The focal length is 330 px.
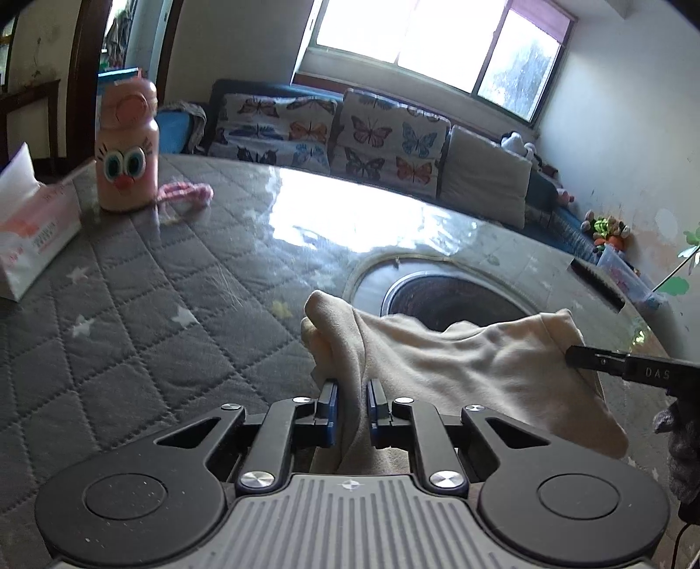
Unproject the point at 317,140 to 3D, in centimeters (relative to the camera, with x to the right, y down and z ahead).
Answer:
(-18.4, -86.1, 151.7)

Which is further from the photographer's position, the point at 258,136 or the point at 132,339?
the point at 258,136

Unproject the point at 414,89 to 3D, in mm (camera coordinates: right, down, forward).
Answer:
(465, -1673, 2060)

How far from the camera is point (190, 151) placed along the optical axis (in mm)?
1288

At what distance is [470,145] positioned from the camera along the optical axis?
1.639 meters

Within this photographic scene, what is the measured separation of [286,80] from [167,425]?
1.959 meters

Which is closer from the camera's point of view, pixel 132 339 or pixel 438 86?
pixel 132 339

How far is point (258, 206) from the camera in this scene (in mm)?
390

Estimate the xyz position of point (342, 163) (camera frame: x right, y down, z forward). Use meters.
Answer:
(-0.057, -0.757, 1.591)

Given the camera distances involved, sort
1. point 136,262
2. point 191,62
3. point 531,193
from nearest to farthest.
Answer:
point 136,262 < point 191,62 < point 531,193

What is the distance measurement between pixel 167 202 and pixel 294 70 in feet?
5.607

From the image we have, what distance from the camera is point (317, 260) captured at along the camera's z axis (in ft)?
1.099

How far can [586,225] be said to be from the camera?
1614 mm

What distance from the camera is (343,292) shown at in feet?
1.002

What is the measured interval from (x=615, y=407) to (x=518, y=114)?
9.653 ft

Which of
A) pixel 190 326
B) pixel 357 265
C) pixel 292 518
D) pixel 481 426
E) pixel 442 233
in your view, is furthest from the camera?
pixel 442 233

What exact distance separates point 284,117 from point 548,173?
200.8 centimetres

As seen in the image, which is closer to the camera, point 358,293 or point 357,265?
point 358,293

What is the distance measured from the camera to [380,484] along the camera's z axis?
6.0 centimetres

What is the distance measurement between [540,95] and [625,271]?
194.3 cm

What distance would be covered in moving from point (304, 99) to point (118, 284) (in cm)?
161.0

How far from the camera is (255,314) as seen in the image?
0.835ft

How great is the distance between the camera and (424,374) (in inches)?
8.16
